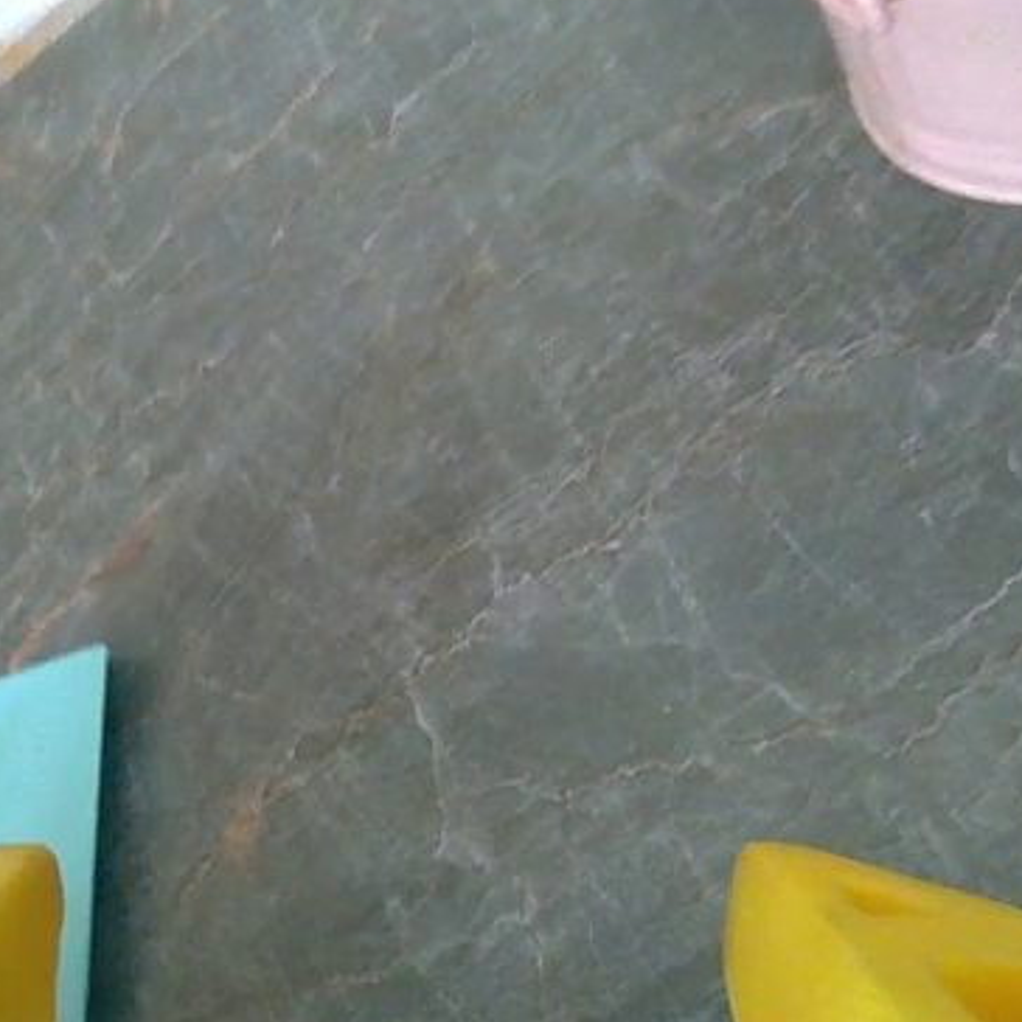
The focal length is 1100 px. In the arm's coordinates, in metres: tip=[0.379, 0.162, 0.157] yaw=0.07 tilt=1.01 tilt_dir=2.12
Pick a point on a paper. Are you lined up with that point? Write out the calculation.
Paper: pixel (18, 739)
Going straight down, the gripper lands at: (850, 917)
Gap right in the picture: about -0.229 m
Gap up in the picture: about 0.052 m
Picture right, in the arm's axes = (cos(yaw), sin(yaw)) = (cos(0.07), sin(0.07)) = (0.998, 0.070)
Picture up, in the arm's axes = (-sin(yaw), cos(yaw)) = (-0.070, 0.998)
Move = gap right * picture right + gap up * picture up = -0.229 * (0.998, 0.070) + 0.052 * (-0.070, 0.998) = (-0.232, 0.036) m
Goal = tip + move = (0.379, 0.162) + (-0.232, 0.036) = (0.147, 0.198) m
Distance to move = sqrt((-0.232)^2 + 0.036^2) = 0.235 m
Lined up (within 0.02 m)? 0.235 >= 0.02, so no
